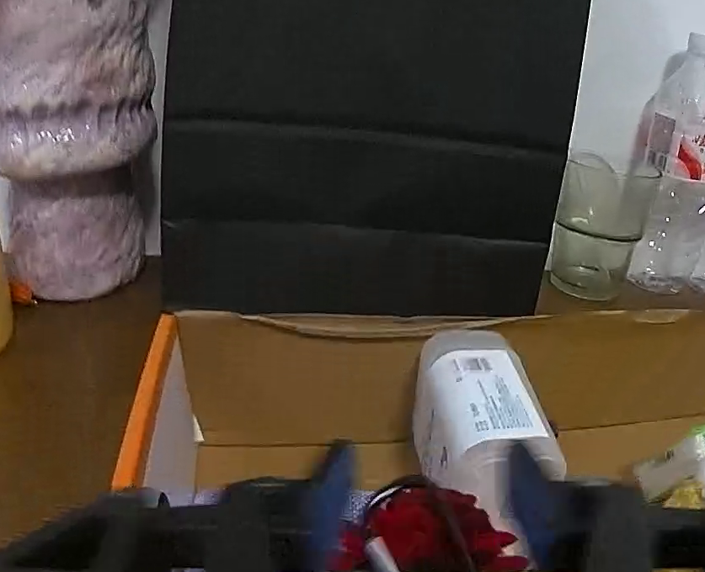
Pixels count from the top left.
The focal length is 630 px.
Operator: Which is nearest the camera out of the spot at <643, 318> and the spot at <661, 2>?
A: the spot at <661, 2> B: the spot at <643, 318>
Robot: B
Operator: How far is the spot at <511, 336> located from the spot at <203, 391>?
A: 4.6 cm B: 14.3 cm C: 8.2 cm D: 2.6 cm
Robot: B
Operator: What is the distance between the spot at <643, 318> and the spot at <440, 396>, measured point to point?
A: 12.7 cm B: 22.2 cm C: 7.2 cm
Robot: A
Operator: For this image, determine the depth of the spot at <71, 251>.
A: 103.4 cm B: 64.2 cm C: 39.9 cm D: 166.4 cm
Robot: C
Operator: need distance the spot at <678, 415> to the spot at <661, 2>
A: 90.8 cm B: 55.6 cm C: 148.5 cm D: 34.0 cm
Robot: D
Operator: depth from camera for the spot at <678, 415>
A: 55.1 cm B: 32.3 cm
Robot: B
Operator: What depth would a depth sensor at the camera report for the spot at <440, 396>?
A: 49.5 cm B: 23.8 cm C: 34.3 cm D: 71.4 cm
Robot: B
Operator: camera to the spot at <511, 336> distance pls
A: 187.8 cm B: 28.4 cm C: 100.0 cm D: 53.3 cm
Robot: B
